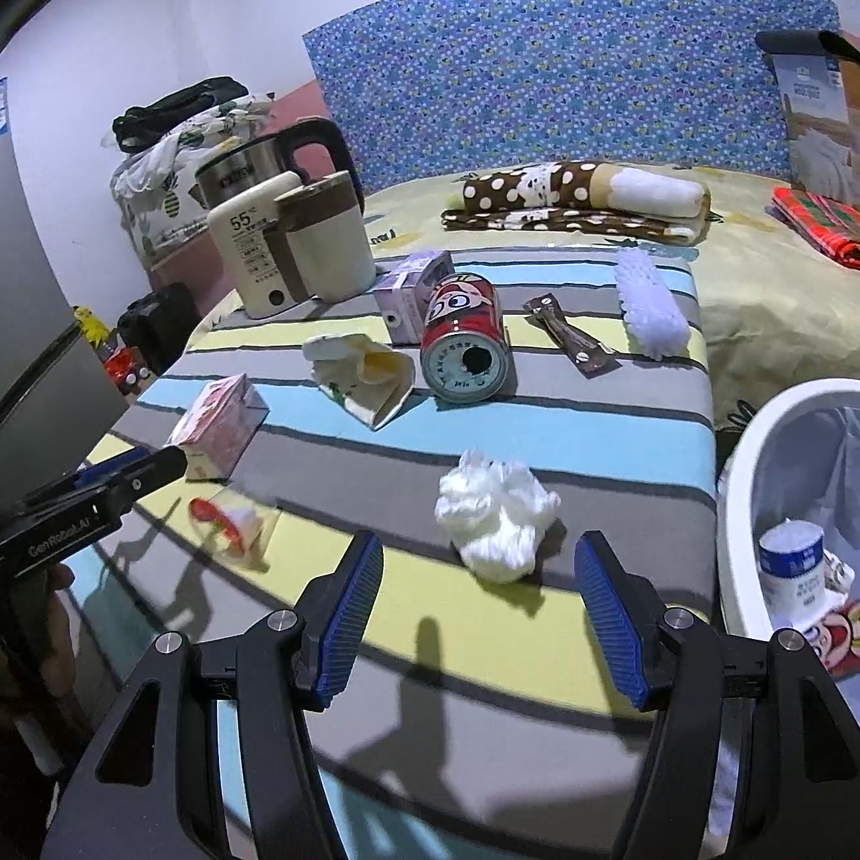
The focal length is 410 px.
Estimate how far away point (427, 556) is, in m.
0.171
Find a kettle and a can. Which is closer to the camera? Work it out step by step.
Kettle: at (240, 183), depth ≈ 33.8 cm
Can: at (464, 353), depth ≈ 22.1 cm
Comparison: 22.1 < 33.8
Closer: can
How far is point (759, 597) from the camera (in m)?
0.115
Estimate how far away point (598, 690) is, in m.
0.117
